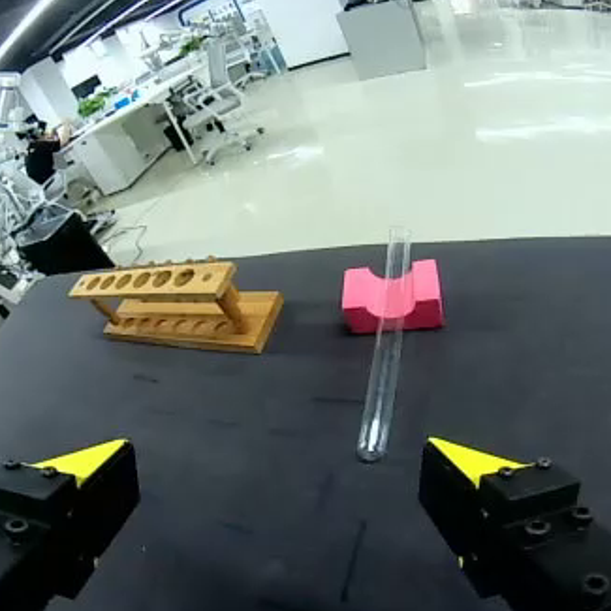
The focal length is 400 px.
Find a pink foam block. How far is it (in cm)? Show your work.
Position in the image: (365, 292)
Edges: (344, 300), (439, 293)
Apparent size = √((439 - 344)² + (300 - 293)²) = 95 px
Physical size ≈ 7.7 cm
Depth = focal length × physical size / apparent size = 400 × 7.7 / 95 = 32.4 cm
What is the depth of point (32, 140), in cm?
289.8
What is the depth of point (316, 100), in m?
3.434
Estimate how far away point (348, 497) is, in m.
0.246
